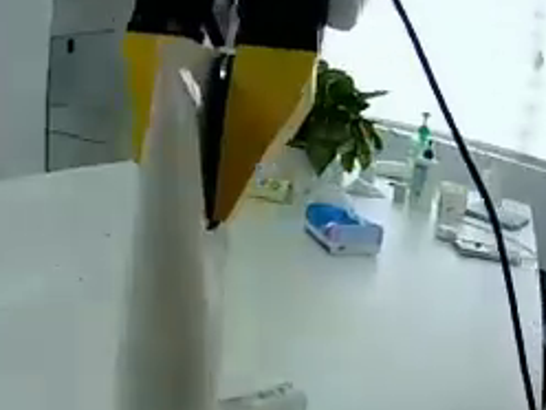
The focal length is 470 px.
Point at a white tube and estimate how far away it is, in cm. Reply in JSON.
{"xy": [168, 342], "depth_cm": 12.5}
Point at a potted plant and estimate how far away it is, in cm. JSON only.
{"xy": [333, 133], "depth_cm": 97.0}
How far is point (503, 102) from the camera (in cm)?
184.9
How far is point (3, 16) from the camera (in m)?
2.269
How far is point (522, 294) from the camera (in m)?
0.661
